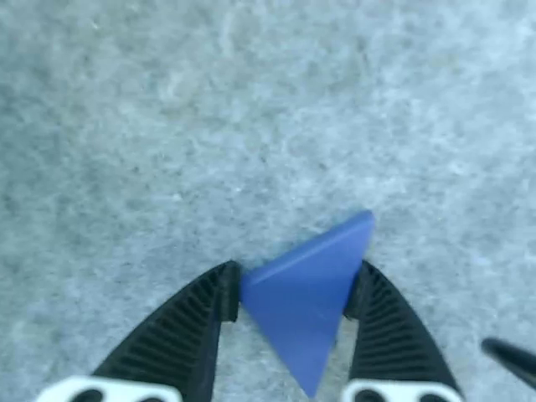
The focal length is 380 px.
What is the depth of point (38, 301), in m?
0.13
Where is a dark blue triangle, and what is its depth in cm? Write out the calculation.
Pixel: (295, 296)
Edges: (249, 273), (343, 305)
Apparent size = √((343 - 249)² + (305 - 273)²) = 99 px
True size ≈ 3.0 cm
Distance = focal length · true size / apparent size = 380 · 3.0 / 99 = 11.5 cm
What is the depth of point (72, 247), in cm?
12.2
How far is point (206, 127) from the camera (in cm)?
10.5
